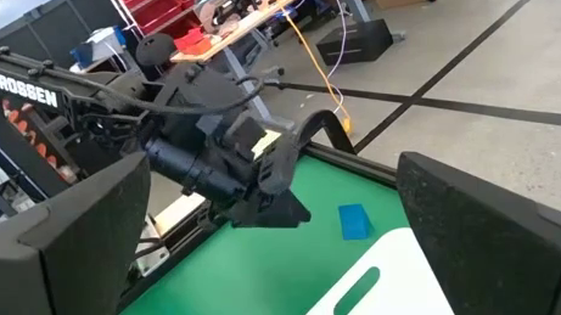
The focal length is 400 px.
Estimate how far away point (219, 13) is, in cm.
248.1
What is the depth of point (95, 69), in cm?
372.7
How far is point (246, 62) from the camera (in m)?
3.20
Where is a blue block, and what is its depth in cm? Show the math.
Pixel: (355, 221)
Edge pixels: (353, 205), (358, 238)
Span in the image = √((358 - 353)² + (238 - 205)²) = 33 px
Real span ≈ 3.9 cm
Depth = focal length × real span / span in the image = 400 × 3.9 / 33 = 47.3 cm
